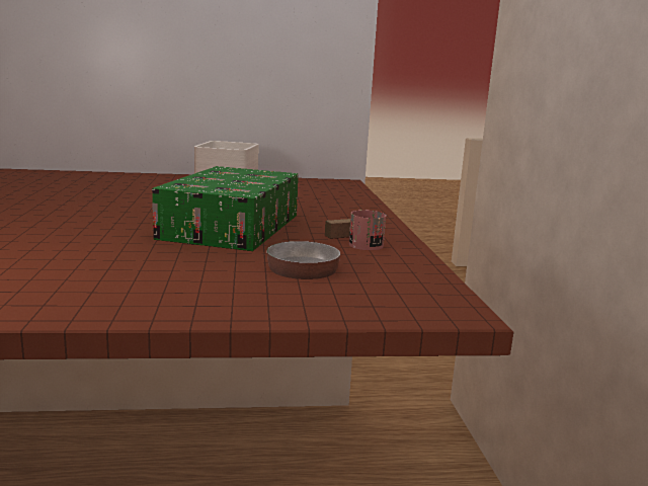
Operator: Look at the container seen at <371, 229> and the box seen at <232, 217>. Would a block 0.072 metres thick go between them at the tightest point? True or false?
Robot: true
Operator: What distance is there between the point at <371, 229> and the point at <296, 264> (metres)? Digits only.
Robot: 0.177
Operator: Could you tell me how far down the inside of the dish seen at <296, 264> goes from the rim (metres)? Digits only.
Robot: 0.020
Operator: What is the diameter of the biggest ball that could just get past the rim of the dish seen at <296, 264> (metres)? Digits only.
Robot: 0.092
